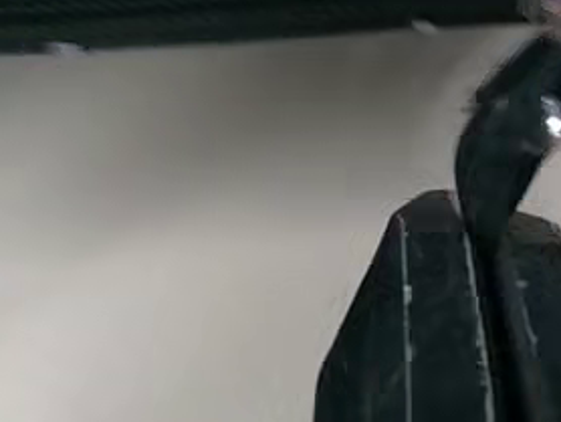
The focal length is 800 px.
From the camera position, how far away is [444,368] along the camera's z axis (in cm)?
6.3

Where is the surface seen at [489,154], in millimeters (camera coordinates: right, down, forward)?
(21, -6, 80)

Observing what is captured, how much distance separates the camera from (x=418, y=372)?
0.063 metres

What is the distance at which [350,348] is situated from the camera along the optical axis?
0.069 m

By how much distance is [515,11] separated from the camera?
8.1 centimetres

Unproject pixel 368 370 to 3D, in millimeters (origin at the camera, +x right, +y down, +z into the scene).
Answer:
(7, 13, 66)

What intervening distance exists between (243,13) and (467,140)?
0.028 meters

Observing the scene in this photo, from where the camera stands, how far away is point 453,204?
0.284 feet

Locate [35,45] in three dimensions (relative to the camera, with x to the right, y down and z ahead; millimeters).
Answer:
(-27, -19, 93)

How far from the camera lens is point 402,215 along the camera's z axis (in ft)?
0.278

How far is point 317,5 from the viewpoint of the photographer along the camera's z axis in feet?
0.276

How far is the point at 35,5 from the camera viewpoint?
0.292ft

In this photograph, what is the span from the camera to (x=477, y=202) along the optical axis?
0.082 meters
